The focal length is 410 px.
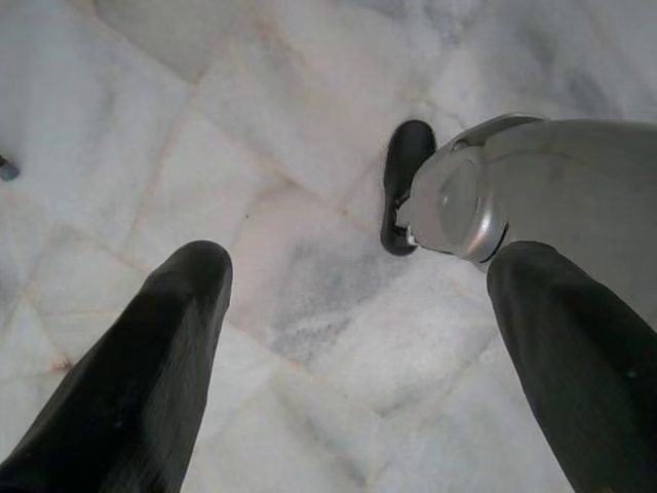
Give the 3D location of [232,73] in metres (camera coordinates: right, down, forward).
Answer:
(-0.138, -0.239, 0.559)

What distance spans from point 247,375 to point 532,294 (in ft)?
1.986

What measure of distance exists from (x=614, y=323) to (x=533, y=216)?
0.139 metres

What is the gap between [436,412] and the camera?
0.639 metres

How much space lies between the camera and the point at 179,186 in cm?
58.6

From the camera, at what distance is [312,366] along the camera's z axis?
2.061 ft

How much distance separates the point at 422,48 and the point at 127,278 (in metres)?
0.534

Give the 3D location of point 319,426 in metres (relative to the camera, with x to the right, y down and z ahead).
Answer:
(-0.022, 0.279, 0.644)

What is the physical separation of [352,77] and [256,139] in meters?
0.157

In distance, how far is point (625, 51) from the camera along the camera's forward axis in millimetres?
550

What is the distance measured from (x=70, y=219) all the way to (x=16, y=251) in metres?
0.100

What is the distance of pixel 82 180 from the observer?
58.7 centimetres

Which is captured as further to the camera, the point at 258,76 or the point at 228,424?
the point at 228,424

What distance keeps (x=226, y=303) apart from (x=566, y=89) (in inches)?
24.45

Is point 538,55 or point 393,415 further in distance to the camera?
point 393,415

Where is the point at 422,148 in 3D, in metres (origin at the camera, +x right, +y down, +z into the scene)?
(0.121, -0.136, 0.559)

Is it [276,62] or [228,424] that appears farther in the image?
[228,424]

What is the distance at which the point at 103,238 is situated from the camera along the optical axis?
601mm

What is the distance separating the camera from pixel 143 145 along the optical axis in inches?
22.73

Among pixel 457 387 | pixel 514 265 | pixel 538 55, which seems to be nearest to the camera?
pixel 514 265

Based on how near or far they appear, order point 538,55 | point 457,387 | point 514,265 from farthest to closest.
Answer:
point 457,387, point 538,55, point 514,265

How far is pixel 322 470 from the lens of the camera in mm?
662

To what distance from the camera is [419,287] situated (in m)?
0.606
